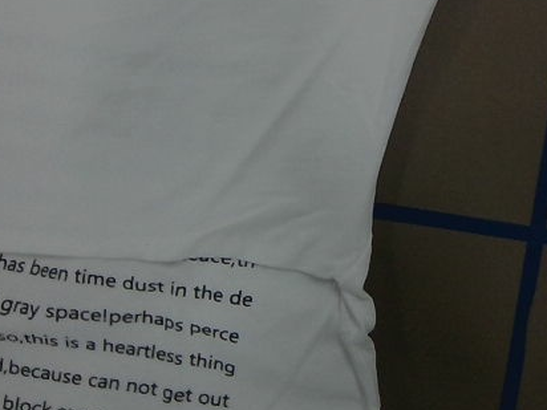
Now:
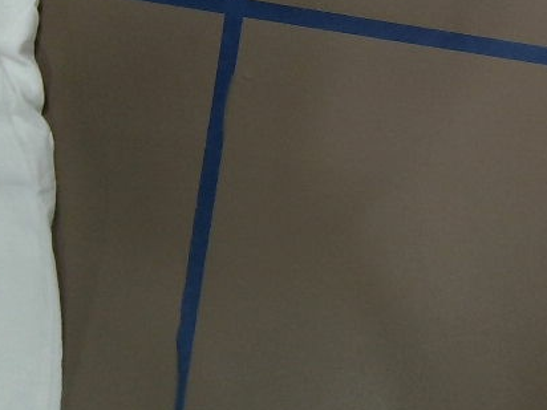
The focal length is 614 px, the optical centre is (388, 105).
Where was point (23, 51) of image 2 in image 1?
[363, 288]
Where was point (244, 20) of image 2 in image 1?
[544, 247]
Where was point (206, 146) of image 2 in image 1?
[511, 360]
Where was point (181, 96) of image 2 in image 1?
[489, 315]
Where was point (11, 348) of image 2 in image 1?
out of view
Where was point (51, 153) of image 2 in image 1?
[378, 370]
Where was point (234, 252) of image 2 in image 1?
out of view
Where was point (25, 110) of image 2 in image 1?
[363, 336]
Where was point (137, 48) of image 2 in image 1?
[451, 273]
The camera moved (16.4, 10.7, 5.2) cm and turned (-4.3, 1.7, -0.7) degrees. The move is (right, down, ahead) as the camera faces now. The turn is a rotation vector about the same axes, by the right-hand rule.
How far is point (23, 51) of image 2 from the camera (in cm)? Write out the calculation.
In image 1: (363, 288)
Lens distortion: small
Corrected for the turn = (363, 288) rotated by (4.3, -1.7, 0.7) degrees = (343, 239)
Parallax in x = 343 - 23 = 320 px
Pixels from centre = 343 - 388 = -45 px
Depth = (focal length * move right - pixels from centre * move ahead) / parallax = (614 * 16.4 - (-45) * 5.2) / 320 = (10069.6 - (-234)) / 320 = 10303.6 / 320 = 32.2 cm
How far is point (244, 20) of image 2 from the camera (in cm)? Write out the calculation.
In image 1: (544, 247)
Lens distortion: small
Corrected for the turn = (544, 247) rotated by (4.3, -1.7, 0.7) degrees = (521, 200)
Parallax in x = 521 - 244 = 277 px
Pixels from centre = 521 - 388 = 133 px
Depth = (focal length * move right - pixels from centre * move ahead) / parallax = (614 * 16.4 - 133 * 5.2) / 277 = (10069.6 - 691.6) / 277 = 9378 / 277 = 33.9 cm
